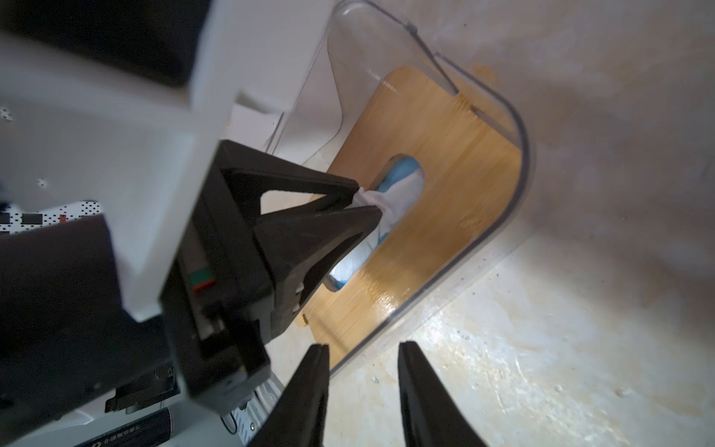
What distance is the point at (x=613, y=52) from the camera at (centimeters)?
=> 13.3
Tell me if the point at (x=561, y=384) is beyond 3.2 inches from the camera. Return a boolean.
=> true
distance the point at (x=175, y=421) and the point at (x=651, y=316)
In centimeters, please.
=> 86.4
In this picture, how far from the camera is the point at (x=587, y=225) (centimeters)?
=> 13.7
